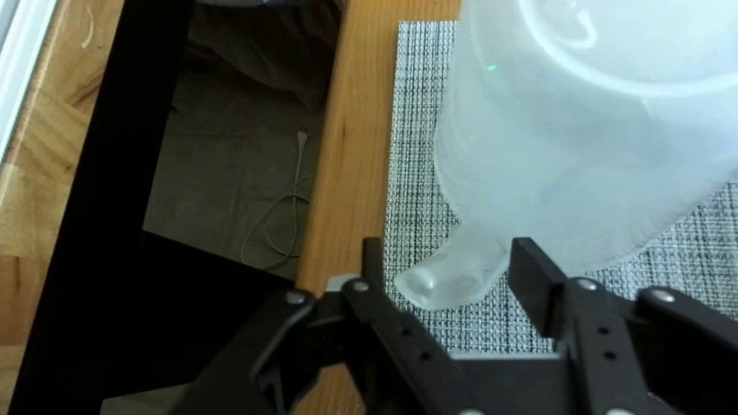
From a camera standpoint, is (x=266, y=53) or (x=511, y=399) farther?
(x=266, y=53)

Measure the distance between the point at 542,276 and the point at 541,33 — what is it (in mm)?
73

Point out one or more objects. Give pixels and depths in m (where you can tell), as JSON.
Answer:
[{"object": "clear measuring cup", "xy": [577, 167]}, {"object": "blue mat", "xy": [417, 86], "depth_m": 0.246}]

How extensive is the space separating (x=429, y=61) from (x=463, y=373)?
0.208m

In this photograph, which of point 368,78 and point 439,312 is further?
point 368,78

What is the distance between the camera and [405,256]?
0.724ft

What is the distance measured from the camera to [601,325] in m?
0.098

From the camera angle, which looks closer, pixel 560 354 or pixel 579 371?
pixel 579 371

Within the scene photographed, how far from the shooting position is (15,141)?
170 millimetres

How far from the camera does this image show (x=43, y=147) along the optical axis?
0.180 meters

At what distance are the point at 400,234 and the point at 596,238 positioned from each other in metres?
0.092

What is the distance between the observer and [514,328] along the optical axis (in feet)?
0.667

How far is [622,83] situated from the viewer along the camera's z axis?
0.368 ft

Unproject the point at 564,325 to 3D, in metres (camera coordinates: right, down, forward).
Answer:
(0.050, 0.030, 0.109)

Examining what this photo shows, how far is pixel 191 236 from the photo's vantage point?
2.952ft

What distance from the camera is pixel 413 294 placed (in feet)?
0.651

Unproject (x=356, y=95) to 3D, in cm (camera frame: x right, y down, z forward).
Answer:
(-0.9, -6.8, 25.1)

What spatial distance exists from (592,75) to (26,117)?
210 millimetres
